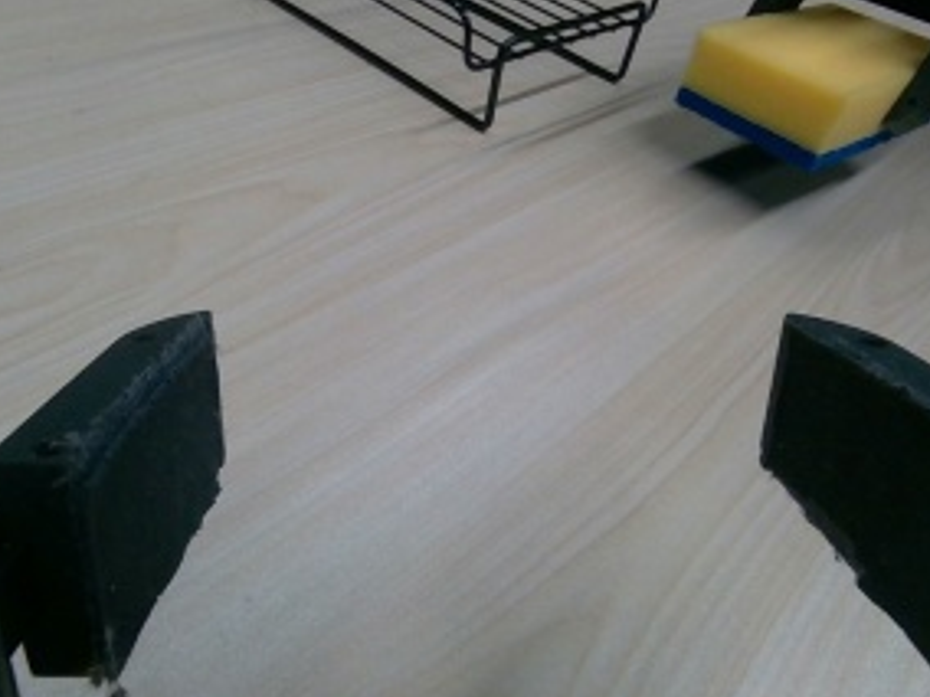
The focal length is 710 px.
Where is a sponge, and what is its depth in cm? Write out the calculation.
Location: (797, 76)
Edges: (710, 29), (884, 113)
Size in the image = √((884 - 710)² + (113 - 29)²) = 193 px
Physical size ≈ 7.4 cm
Distance from the camera = focal length · physical size / size in the image = 710 · 7.4 / 193 = 27.2 cm
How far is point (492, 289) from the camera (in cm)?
25.1
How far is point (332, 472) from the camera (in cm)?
18.9
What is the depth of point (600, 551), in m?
0.18
